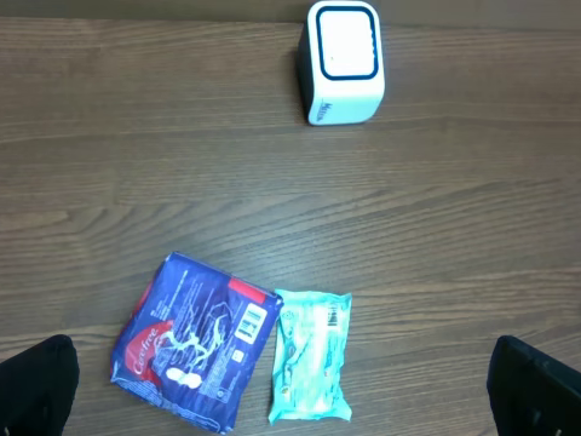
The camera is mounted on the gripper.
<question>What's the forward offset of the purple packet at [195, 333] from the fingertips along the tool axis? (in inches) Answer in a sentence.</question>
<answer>For the fingertips to be even with the purple packet at [195, 333], the arm must advance 7.6 inches.</answer>
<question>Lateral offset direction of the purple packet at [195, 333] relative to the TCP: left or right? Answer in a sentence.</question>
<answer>Horizontally, the purple packet at [195, 333] is offset from the gripper to the left.</answer>
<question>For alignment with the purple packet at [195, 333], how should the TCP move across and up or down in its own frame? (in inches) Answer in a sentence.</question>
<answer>Aligning the claw with the purple packet at [195, 333] in the gripper's frame takes 2.8 inches to the left and 6.6 inches down.</answer>
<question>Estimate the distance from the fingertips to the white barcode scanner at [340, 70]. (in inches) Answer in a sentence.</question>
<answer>The Euclidean distance from the gripper fingertips to the white barcode scanner at [340, 70] is 16.4 inches.</answer>
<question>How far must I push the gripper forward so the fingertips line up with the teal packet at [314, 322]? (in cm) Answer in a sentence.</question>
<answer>In the pointing direction, the distance still to close between the jaws and the teal packet at [314, 322] is 24.2 centimetres.</answer>
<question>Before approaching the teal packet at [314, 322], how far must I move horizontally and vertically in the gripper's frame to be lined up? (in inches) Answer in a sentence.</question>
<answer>Aligning the claw with the teal packet at [314, 322] in gripper coordinates takes 1.5 inches to the right and 7.8 inches down.</answer>
